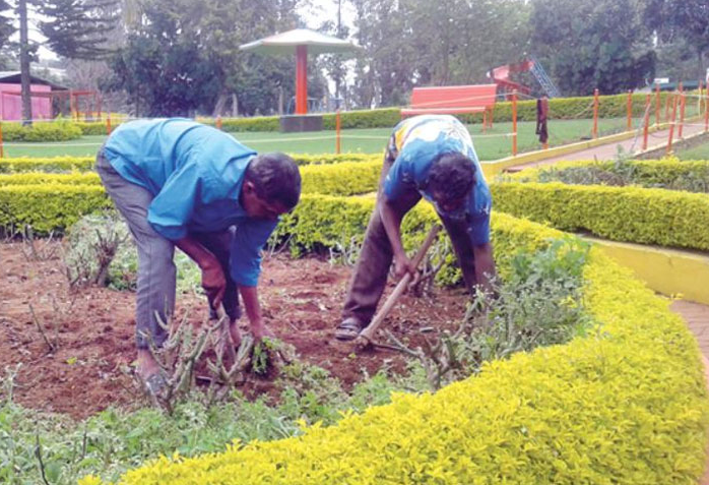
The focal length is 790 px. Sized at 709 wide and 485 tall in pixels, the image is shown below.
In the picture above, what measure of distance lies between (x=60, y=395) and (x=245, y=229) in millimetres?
1060

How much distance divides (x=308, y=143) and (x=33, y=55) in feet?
40.4

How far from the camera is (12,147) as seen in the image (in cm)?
1314

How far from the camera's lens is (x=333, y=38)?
14398mm

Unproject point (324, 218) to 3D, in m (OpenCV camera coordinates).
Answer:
(-0.26, -0.21, 6.89)

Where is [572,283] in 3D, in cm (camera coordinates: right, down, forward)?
(106, 20, 385)

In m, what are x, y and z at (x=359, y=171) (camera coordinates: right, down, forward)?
(0.06, -0.98, 10.86)

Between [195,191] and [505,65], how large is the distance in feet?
70.6

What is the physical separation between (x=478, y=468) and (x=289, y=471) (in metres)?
0.47

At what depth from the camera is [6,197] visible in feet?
25.5

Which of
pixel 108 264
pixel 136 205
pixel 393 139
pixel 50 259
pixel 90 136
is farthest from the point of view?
pixel 90 136

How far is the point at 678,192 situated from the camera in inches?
245

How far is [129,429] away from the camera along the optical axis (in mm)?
2718

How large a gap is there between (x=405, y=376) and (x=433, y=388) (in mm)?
801

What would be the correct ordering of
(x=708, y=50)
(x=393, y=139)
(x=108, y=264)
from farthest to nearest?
(x=708, y=50) → (x=108, y=264) → (x=393, y=139)

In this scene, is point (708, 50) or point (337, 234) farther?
point (708, 50)

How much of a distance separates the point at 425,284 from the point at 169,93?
23.9ft

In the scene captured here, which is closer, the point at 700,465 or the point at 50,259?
the point at 700,465

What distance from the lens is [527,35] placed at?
22.0 metres

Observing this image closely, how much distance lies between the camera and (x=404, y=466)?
6.14 ft

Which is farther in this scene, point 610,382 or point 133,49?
point 133,49

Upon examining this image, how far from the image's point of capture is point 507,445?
2.05 meters

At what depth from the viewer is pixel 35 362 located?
374 cm
